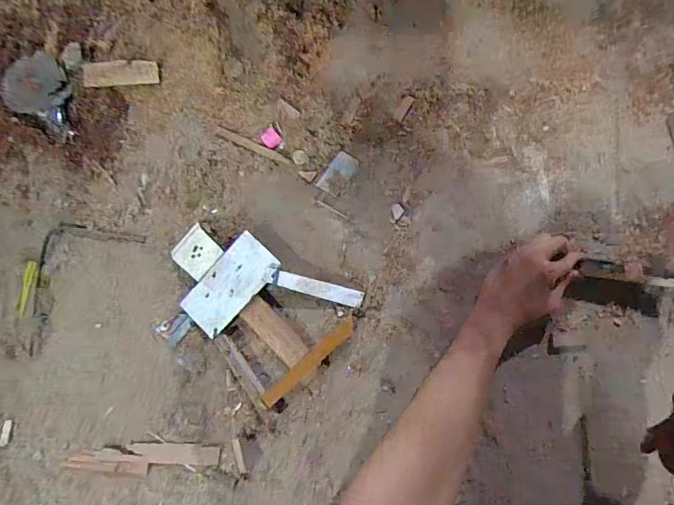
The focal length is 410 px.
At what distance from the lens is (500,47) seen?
0.51 m

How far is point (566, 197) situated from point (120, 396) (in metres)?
0.62

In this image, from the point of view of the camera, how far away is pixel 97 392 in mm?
553

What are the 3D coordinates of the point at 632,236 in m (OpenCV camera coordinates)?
(0.374, -0.021, 0.475)

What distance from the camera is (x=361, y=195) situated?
0.53 m

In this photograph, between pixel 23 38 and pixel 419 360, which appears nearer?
pixel 419 360

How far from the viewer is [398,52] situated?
516 mm

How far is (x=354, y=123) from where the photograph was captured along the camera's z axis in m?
0.53

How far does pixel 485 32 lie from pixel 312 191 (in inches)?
11.80

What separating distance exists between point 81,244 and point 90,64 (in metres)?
0.23

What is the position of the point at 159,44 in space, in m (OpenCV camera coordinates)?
(-0.222, -0.265, 0.559)

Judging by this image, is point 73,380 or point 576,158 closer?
point 576,158

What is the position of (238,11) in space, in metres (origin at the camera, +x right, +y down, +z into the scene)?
(-0.120, -0.305, 0.543)

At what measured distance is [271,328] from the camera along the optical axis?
52.5 cm

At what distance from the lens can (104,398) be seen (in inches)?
21.68

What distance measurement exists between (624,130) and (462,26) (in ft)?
0.81

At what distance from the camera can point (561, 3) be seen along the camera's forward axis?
1.646ft

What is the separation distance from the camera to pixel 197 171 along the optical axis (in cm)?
54.1

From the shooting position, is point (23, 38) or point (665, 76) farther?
point (23, 38)

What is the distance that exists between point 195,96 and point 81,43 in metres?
0.16

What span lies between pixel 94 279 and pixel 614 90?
27.88 inches
